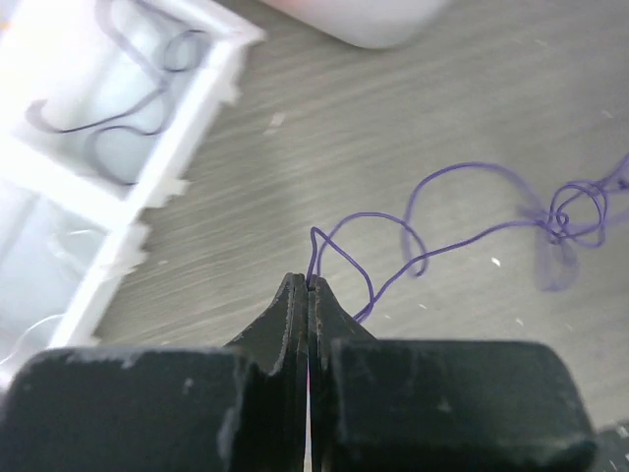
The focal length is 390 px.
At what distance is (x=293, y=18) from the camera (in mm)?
341

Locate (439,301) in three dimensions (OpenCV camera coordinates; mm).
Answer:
(115, 59, 358)

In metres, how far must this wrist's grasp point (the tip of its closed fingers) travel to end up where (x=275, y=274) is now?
0.204

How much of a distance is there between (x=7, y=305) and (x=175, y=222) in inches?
6.47

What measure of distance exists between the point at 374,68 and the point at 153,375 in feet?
1.185

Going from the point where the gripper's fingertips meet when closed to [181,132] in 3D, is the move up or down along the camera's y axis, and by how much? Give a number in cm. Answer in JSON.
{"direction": "up", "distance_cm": 9.1}

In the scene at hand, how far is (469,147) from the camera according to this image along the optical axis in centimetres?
35.4

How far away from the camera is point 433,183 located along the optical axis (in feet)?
1.160

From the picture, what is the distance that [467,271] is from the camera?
0.358 m

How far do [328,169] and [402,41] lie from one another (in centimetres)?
12.4

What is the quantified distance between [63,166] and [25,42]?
0.083 m

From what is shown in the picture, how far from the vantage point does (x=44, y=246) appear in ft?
1.103

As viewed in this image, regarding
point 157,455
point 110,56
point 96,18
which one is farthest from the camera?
point 110,56

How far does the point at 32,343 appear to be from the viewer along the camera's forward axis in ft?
1.109

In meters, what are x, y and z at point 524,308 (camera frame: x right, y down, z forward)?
(0.197, 0.066, 0.362)

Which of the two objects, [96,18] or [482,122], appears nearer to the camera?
[96,18]

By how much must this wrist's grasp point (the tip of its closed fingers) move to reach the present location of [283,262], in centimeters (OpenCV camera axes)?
(-2.5, 0.3, 20.0)

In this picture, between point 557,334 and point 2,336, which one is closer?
point 2,336

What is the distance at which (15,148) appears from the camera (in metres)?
0.261

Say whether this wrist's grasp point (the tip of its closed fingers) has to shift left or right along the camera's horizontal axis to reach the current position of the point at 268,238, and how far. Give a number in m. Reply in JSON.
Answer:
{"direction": "left", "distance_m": 0.039}

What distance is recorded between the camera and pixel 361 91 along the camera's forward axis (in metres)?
0.347

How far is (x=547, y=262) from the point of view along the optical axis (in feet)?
1.186

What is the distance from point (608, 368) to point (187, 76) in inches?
18.83

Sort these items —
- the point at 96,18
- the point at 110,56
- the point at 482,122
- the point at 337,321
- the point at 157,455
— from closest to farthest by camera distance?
1. the point at 157,455
2. the point at 337,321
3. the point at 96,18
4. the point at 110,56
5. the point at 482,122

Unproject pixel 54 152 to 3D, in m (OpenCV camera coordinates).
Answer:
(-0.208, -0.068, 0.305)

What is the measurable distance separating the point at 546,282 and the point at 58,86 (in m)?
0.447

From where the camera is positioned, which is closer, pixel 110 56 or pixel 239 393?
pixel 239 393
